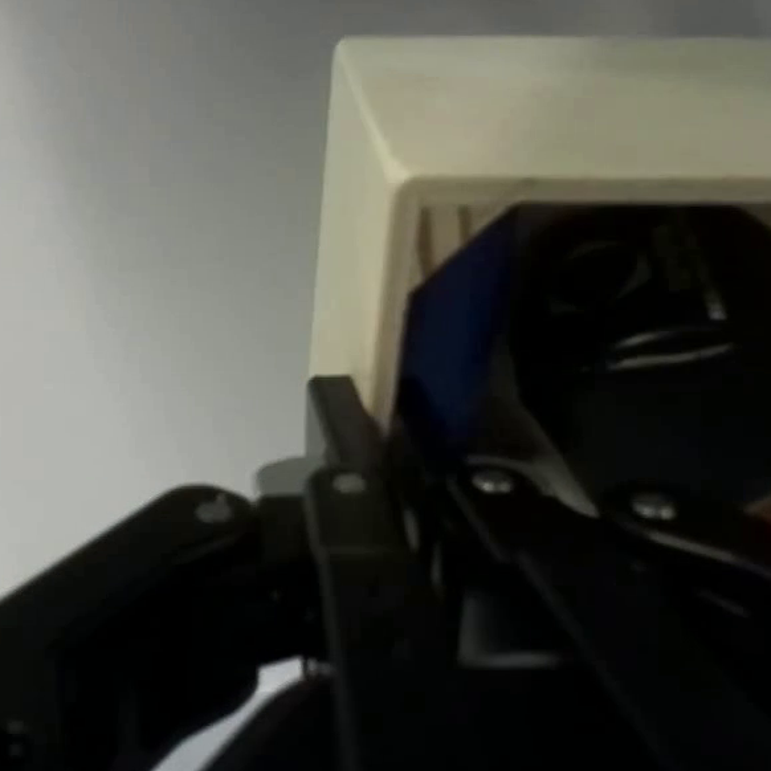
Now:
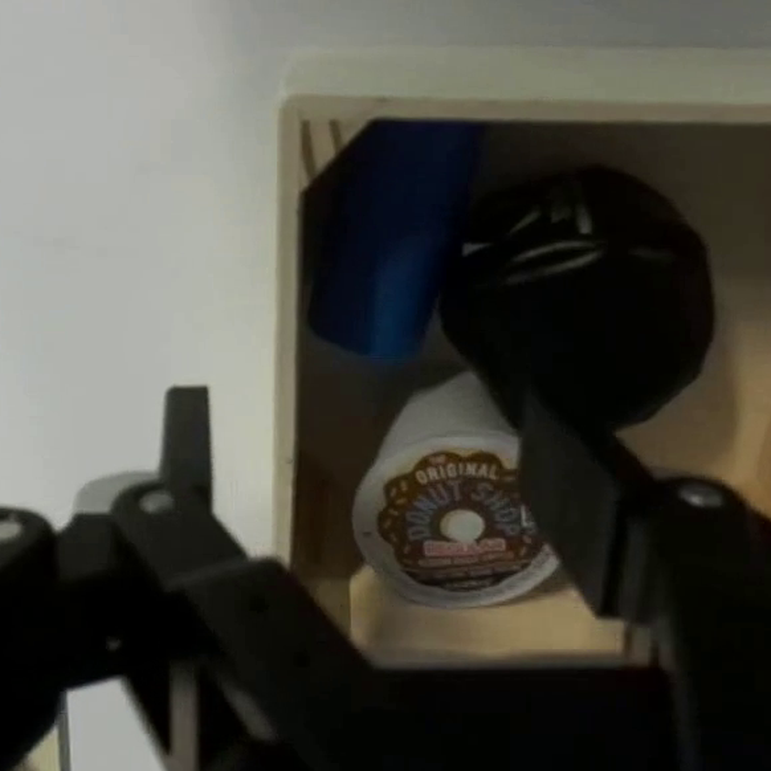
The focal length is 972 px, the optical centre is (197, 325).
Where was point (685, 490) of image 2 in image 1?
on the gripper
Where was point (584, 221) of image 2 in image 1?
moved
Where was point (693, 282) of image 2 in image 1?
moved
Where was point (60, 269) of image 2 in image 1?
out of view
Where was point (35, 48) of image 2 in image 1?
out of view
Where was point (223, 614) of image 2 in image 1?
on the gripper
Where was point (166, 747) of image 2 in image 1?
on the gripper
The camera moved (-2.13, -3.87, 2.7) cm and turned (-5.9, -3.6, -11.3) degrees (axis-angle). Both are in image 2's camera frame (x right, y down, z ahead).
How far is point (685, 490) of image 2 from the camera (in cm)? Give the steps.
In image 1: it moves with the camera, so can't triangulate
Depth by eye ≈ 12.5 cm
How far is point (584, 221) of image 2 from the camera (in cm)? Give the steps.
In image 1: it moved, so can't triangulate
Depth by eye ≈ 20.0 cm
